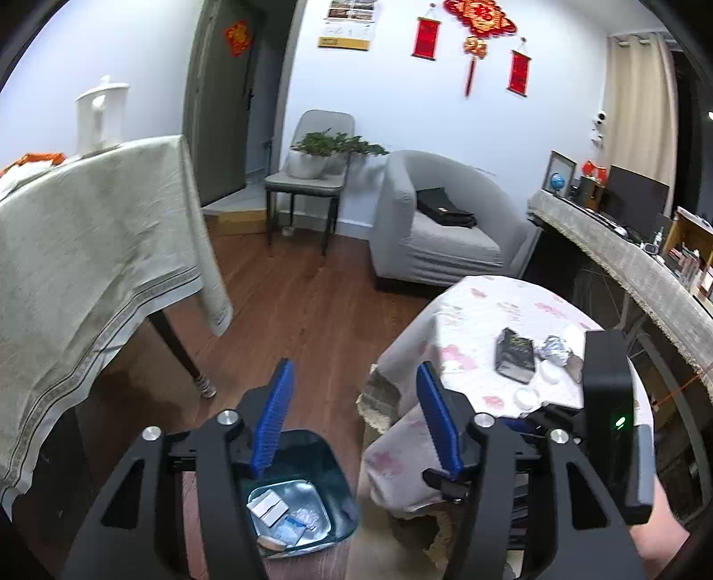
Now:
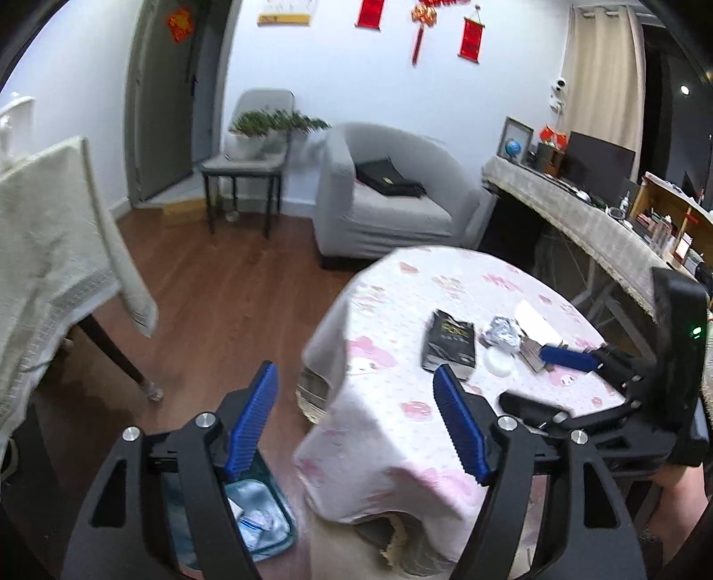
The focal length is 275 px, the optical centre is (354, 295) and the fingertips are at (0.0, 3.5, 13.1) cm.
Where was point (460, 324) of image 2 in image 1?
[523, 340]
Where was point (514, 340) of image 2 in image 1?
[563, 354]
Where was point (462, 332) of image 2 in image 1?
[525, 346]
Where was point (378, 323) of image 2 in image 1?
[461, 335]
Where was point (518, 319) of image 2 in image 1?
[566, 339]
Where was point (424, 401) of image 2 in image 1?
[498, 396]
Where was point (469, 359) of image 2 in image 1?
[532, 366]
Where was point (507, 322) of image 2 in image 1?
[558, 340]
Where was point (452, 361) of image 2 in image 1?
[521, 366]
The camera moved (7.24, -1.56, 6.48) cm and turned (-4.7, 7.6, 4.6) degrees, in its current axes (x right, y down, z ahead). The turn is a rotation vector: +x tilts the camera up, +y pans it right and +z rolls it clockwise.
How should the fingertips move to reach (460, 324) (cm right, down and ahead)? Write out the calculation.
Match in image 1: (523, 340)
Lens distortion: too large to triangulate
Estimated depth ≈ 28.9 cm
Right of the camera ≈ 11.8 cm
Down from the camera ≈ 3.2 cm
From the fingertips = (right, down, depth) - fingertips = (11.8, 3.2, 28.9) - (0.0, 3.5, 13.1) = (11.8, -0.3, 15.8) cm
Is that point where the fingertips would close? no
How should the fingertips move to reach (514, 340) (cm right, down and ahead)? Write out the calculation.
Match in image 1: (563, 354)
Lens distortion: too large to triangulate
Estimated depth ≈ 26.9 cm
Right of the camera ≈ 18.2 cm
Down from the camera ≈ 5.0 cm
From the fingertips = (right, down, depth) - fingertips = (18.2, 5.0, 26.9) - (0.0, 3.5, 13.1) = (18.2, 1.5, 13.8) cm
Is that point where the fingertips would close? no
